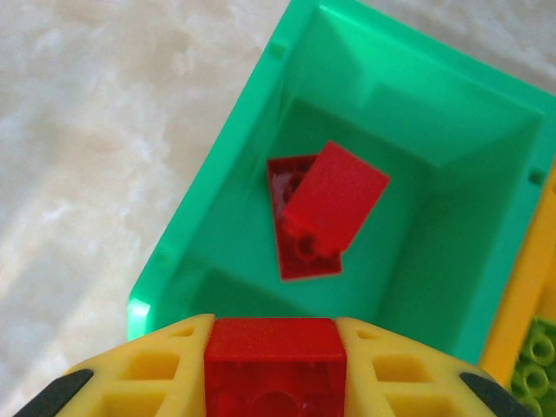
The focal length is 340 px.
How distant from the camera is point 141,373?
0.07m

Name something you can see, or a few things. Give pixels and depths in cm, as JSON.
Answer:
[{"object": "small red plastic brick", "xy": [275, 352], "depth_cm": 6.8}]

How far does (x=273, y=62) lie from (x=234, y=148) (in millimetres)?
37

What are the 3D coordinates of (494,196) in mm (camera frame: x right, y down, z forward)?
(92, -6, 139)

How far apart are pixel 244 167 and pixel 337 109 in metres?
0.08

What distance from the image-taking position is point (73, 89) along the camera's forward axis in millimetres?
203

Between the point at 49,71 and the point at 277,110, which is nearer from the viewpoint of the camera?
the point at 277,110

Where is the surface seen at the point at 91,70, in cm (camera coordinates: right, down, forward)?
(-10.9, -8.5, 20.5)

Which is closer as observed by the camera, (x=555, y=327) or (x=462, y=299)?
(x=462, y=299)

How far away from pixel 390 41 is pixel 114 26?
0.556 feet

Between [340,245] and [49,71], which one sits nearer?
[340,245]

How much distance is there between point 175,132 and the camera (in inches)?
8.03

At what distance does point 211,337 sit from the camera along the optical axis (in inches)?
3.09

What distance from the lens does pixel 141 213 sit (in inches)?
7.77

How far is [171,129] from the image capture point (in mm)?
204

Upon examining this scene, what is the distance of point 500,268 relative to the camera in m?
0.12

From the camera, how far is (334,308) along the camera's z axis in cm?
19.5

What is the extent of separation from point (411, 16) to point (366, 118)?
8.9 centimetres
